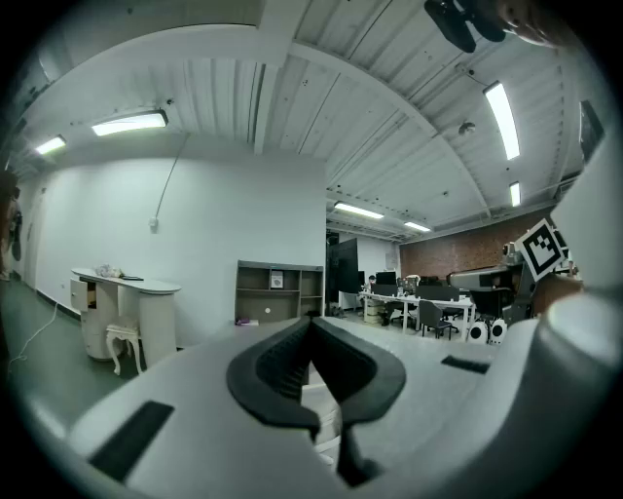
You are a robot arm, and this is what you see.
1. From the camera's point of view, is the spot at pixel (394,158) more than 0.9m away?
yes
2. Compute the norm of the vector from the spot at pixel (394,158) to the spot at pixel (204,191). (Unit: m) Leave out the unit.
2.621
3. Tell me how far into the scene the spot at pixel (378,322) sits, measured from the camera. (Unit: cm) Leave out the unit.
323.0
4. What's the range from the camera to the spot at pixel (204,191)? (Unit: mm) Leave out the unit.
1369
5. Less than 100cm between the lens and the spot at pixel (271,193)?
no
